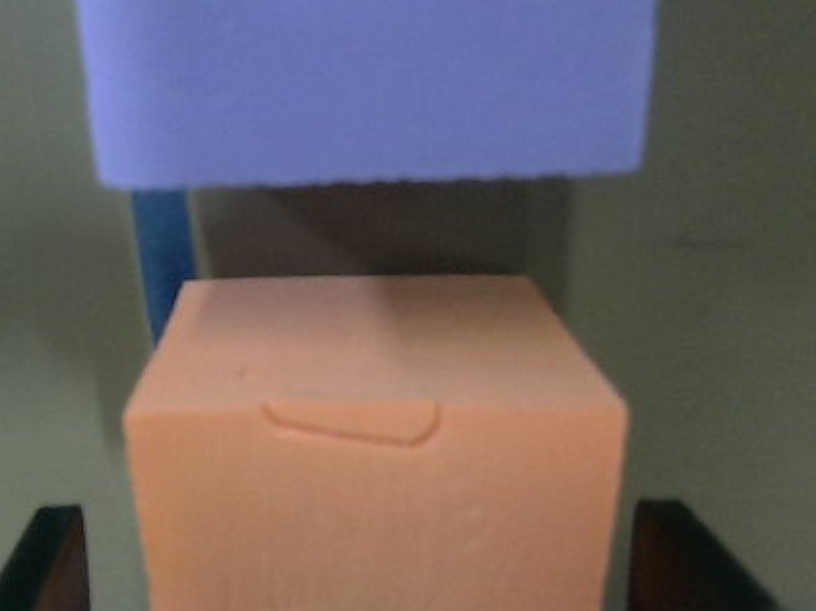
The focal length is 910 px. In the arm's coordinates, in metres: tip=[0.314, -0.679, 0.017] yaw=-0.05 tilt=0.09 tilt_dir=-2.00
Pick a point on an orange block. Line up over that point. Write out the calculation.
Orange block: at (373, 518)
Where the gripper would land: (358, 521)
Error right in the picture ≈ 0.001 m
Error up in the picture ≈ 0.026 m
Picture right, in the arm's axes = (cos(yaw), sin(yaw)) = (cos(-0.05), sin(-0.05)) = (0.999, -0.050)
Picture up, in the arm's axes = (-sin(yaw), cos(yaw)) = (0.050, 0.999)
Move = error right · picture right + error up · picture up = 0.001 · (0.999, -0.050) + 0.026 · (0.050, 0.999) = (0.002, 0.026) m
Goal = tip + move = (0.314, -0.679) + (0.002, 0.026) = (0.316, -0.653) m
Length of the move = √(0.002² + 0.026²) = 0.026 m
Lined up already (within 0.02 m)? 0.026 ≥ 0.02, so no
